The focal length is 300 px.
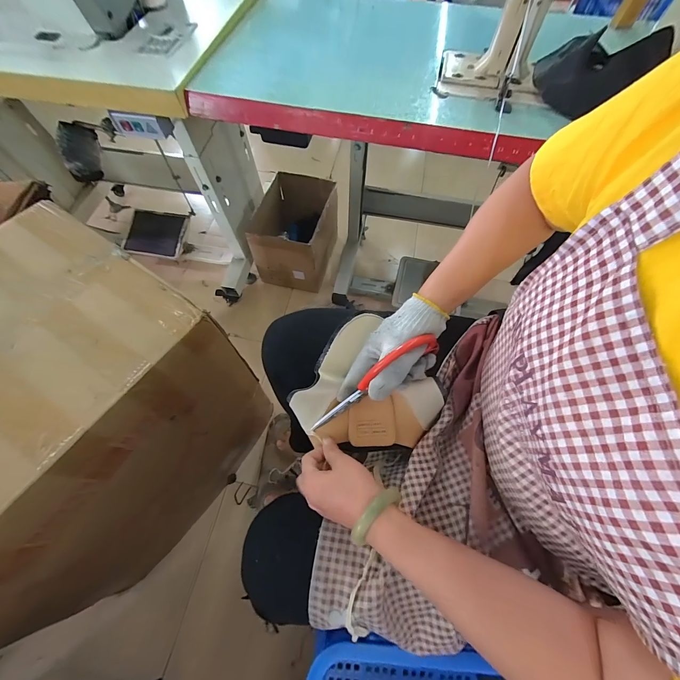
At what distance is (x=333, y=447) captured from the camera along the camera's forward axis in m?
0.367

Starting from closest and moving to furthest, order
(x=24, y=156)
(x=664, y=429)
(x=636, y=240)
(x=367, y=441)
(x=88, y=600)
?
(x=664, y=429), (x=636, y=240), (x=367, y=441), (x=88, y=600), (x=24, y=156)

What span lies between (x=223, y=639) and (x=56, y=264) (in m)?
0.979

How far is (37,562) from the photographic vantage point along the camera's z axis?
0.456 meters

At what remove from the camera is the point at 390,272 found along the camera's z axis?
1.420m

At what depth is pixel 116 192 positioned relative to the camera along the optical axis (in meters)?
1.453

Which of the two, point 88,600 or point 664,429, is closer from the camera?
point 664,429

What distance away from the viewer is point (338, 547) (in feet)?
1.093

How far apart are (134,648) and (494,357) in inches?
43.84

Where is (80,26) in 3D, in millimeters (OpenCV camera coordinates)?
(-533, -643, 612)

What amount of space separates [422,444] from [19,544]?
0.581 meters

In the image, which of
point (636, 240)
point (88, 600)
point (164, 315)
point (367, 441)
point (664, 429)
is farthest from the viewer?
point (88, 600)

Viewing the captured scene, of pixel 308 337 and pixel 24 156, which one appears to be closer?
pixel 308 337

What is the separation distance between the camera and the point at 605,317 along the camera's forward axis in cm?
17.6

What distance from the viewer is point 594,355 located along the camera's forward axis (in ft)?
0.592

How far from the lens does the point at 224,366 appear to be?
64.1cm

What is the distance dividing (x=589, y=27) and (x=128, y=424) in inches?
52.82

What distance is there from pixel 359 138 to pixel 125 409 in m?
0.618

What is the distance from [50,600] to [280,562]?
494mm

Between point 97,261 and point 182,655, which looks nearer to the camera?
point 97,261

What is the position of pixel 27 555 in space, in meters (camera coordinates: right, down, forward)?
(-0.457, 0.315, 0.436)

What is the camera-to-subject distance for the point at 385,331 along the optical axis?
0.348 meters

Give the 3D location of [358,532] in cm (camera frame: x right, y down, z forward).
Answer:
(1.8, 18.6, 28.9)
